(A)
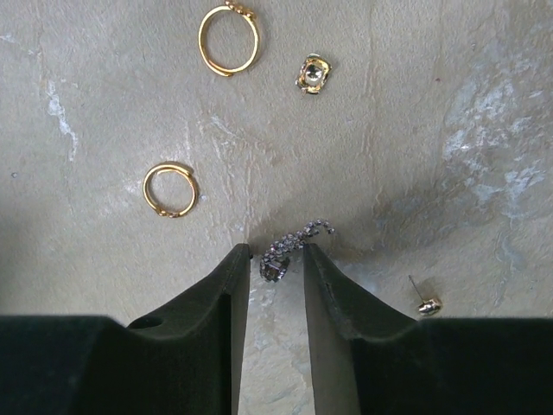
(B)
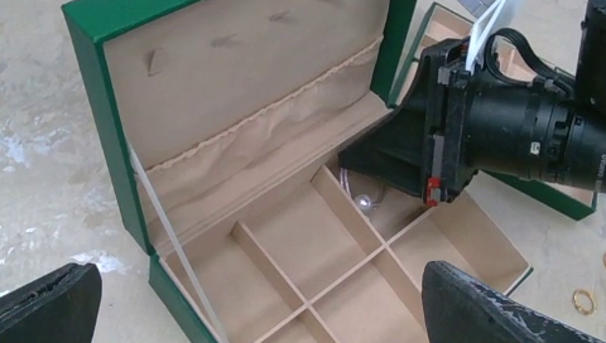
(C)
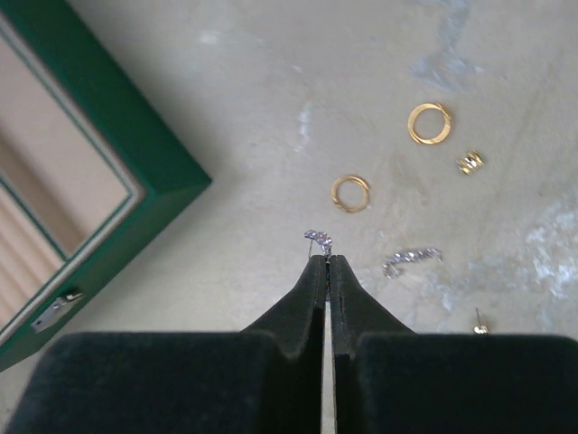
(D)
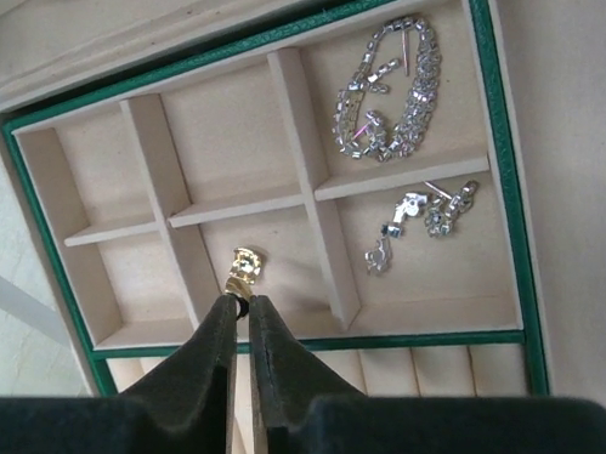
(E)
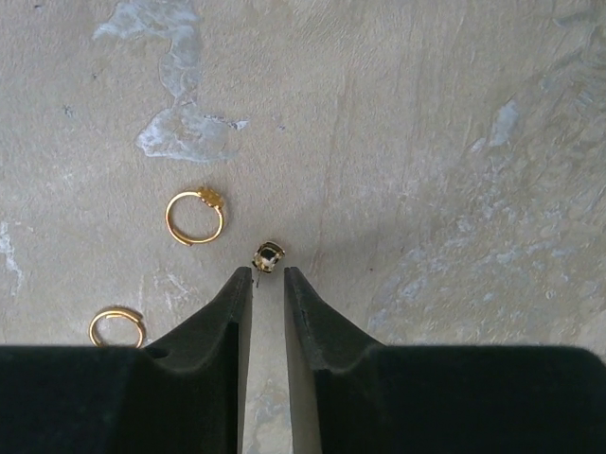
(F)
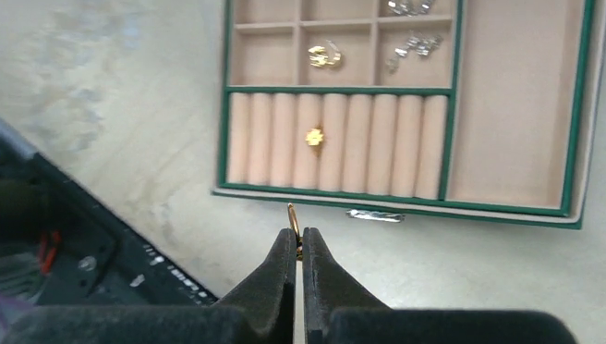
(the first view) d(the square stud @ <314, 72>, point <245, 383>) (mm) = 143
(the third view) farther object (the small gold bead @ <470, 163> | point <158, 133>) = point <158, 133>
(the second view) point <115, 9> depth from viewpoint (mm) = 228
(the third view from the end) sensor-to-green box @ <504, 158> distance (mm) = 124
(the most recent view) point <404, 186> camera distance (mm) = 247
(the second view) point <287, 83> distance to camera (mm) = 360
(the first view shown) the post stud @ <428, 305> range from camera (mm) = 151
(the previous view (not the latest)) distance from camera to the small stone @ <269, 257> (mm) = 156
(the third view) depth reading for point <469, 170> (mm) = 208
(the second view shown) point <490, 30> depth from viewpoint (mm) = 318
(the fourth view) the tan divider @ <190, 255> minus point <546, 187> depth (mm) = 31
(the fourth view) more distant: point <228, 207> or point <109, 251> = point <109, 251>
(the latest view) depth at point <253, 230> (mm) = 334
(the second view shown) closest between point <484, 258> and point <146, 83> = point <146, 83>
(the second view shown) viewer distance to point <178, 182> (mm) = 336
